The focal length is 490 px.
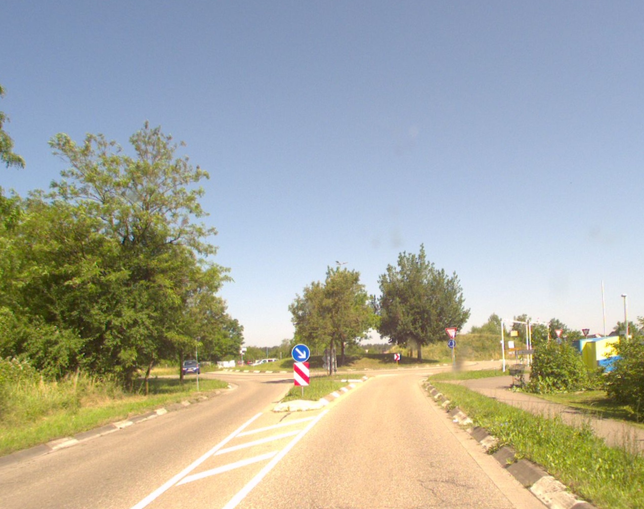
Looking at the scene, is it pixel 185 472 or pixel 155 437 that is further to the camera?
pixel 155 437

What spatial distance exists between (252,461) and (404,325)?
127ft

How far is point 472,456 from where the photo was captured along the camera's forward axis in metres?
6.75

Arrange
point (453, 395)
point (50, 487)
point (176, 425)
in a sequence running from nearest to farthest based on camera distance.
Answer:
point (50, 487), point (176, 425), point (453, 395)

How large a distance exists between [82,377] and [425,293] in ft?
108

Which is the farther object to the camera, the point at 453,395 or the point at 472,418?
the point at 453,395

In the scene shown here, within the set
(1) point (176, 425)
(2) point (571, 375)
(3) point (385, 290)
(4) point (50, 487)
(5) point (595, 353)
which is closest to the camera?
(4) point (50, 487)

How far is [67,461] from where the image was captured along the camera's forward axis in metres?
8.06

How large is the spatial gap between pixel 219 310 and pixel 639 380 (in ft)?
85.2

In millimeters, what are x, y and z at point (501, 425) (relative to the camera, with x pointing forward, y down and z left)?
(8188, 2980, -3232)

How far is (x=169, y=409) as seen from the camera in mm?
16451

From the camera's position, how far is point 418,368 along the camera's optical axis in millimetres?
42372

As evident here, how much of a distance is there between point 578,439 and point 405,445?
2684mm

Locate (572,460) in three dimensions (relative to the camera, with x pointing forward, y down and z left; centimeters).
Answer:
(531, 239, -301)

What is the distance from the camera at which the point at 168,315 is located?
2216cm

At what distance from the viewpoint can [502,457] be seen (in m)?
6.40

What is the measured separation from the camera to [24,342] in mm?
22347

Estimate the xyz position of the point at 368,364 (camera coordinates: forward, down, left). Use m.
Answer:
(45.66, 10.29, -4.54)

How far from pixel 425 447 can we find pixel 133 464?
4.60 metres

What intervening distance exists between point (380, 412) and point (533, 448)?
6.78 meters

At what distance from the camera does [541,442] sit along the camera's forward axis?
21.2ft

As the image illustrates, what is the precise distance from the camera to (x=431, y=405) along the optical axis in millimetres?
14013

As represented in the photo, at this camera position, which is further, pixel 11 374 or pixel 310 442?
pixel 11 374
